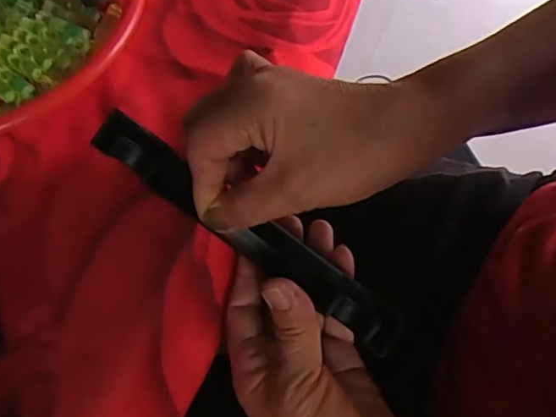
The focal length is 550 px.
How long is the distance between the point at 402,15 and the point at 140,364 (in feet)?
3.388

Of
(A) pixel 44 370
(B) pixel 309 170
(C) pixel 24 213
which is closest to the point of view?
(B) pixel 309 170

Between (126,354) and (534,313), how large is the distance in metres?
0.212

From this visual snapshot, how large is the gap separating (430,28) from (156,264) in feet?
3.335

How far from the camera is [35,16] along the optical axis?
0.372m

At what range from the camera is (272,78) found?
0.253 metres

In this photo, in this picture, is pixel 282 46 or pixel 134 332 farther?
pixel 282 46

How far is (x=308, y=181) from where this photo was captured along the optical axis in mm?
254

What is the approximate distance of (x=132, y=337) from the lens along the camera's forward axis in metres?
0.294

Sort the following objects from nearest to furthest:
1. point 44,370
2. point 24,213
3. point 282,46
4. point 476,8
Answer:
point 44,370 → point 24,213 → point 282,46 → point 476,8

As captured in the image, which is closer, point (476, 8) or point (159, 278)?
point (159, 278)

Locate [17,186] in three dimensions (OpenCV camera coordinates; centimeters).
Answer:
(-15.6, -1.3, 33.1)

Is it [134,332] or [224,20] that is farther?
[224,20]

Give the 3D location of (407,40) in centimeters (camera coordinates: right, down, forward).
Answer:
(26.8, -34.9, 114.1)

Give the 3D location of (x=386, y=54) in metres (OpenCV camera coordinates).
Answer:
(0.220, -0.313, 1.121)

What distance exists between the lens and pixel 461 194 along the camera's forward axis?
1.276 feet

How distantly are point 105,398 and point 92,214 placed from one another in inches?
4.06

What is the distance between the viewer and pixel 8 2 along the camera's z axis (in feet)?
1.242

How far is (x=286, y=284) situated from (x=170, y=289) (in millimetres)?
72

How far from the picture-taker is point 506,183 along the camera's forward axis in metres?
0.394

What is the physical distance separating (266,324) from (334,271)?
50mm

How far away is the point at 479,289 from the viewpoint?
0.316 m

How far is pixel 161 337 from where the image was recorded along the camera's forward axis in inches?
11.99
